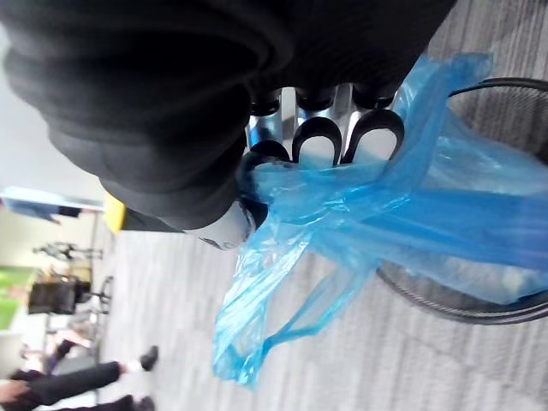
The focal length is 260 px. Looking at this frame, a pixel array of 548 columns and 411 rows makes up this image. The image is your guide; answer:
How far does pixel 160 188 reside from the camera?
6.1 centimetres

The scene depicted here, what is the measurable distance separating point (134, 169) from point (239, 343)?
0.463 feet

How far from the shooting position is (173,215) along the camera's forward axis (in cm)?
7.2

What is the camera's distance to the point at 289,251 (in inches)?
5.23

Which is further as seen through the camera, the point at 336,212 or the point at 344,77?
the point at 336,212

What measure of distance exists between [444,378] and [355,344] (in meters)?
0.213

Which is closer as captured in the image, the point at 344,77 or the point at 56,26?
the point at 56,26

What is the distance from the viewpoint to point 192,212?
7.3 cm

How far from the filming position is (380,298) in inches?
25.99

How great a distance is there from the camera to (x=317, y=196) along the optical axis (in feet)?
0.386

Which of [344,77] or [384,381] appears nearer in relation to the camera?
[344,77]

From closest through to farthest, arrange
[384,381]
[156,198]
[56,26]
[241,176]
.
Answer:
1. [56,26]
2. [156,198]
3. [241,176]
4. [384,381]

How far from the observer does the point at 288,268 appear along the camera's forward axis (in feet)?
0.470

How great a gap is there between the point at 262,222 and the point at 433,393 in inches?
27.20

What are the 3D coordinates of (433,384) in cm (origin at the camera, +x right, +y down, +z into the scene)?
(36.4, 37.2, 55.9)

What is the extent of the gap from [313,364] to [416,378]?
29.7cm

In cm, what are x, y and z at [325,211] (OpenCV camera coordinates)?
(2.8, -0.2, 12.2)

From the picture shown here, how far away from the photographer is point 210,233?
3.66 inches

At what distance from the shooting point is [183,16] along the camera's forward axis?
0.041 meters

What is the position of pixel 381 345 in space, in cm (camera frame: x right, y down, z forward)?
(29.0, 33.1, 65.2)

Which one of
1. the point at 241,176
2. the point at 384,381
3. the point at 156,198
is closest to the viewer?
the point at 156,198

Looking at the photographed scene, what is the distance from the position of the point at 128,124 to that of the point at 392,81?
89mm

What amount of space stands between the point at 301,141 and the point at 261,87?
3.8 centimetres
